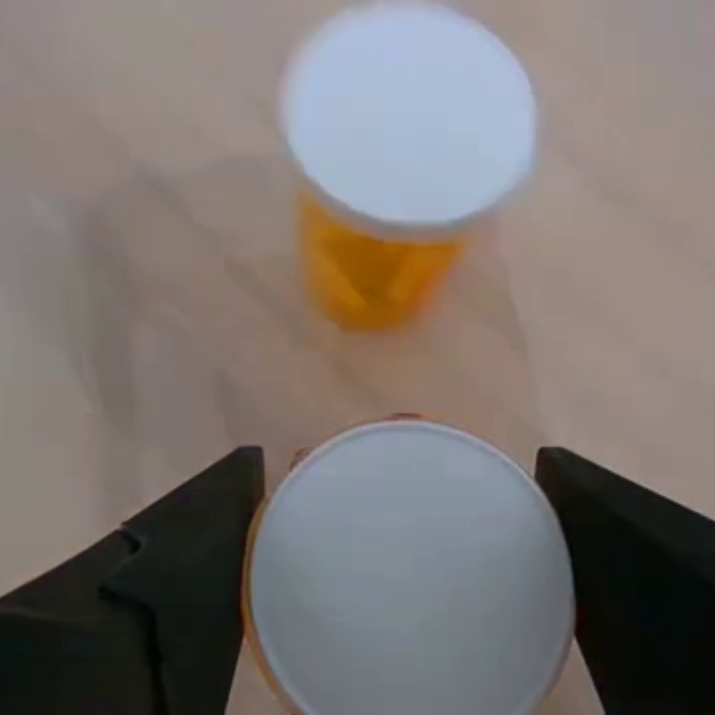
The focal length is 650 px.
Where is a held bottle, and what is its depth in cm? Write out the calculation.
Pixel: (412, 567)
Opposite edges: (249, 568), (571, 568)
Span in pixels = 571 - 249 = 322 px
Actual span: about 4.5 cm
Distance from the camera = focal length * actual span / span in pixels = 650 * 4.5 / 322 = 9.1 cm
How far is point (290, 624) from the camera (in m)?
0.086
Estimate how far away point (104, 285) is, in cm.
17.8
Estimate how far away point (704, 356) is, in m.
0.181
